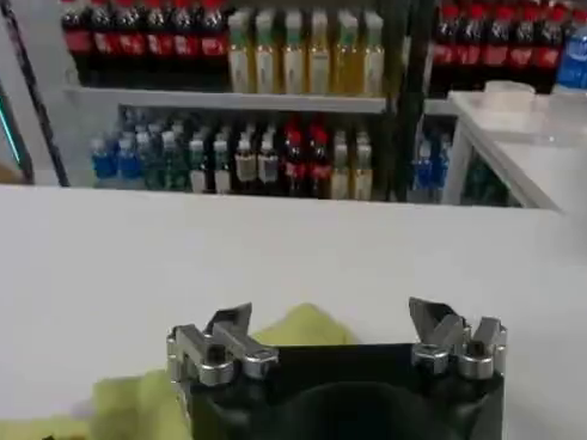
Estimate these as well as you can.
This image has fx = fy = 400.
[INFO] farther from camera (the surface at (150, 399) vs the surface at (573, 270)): the surface at (573, 270)
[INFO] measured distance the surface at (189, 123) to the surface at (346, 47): 56.9 cm
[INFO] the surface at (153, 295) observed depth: 31.8 cm
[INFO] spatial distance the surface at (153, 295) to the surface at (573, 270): 36.3 cm
